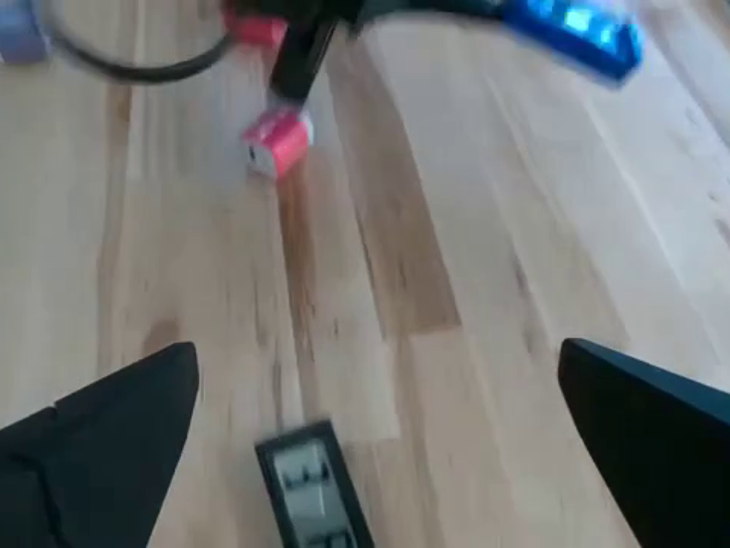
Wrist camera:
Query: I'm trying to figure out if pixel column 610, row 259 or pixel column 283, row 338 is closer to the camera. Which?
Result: pixel column 283, row 338
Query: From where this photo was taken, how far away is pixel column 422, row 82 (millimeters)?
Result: 352
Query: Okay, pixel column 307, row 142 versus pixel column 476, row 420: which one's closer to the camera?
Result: pixel column 476, row 420
